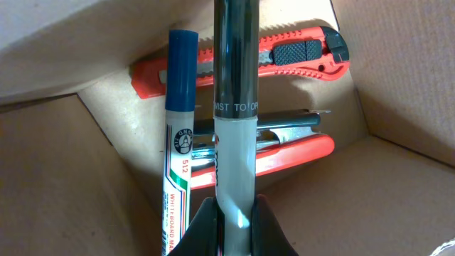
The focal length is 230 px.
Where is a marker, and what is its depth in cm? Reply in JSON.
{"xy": [182, 56], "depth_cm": 10.8}
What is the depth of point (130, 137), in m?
0.163
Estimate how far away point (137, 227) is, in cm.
14.9
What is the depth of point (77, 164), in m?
0.121
